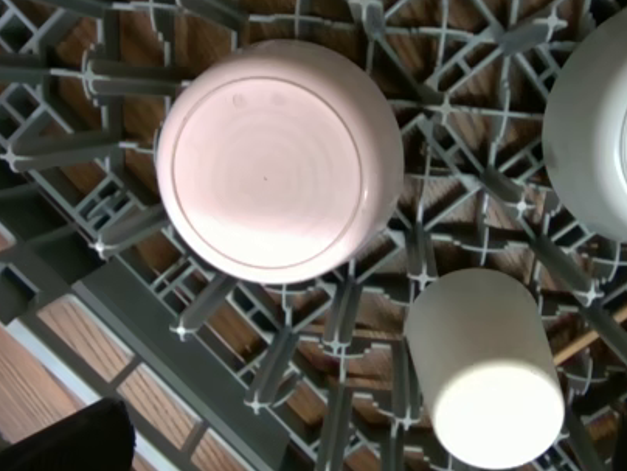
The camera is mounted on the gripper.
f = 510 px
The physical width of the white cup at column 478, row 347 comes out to 0.06 metres.
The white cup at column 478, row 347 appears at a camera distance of 0.22 metres.
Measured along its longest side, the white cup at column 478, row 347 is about 0.10 metres.
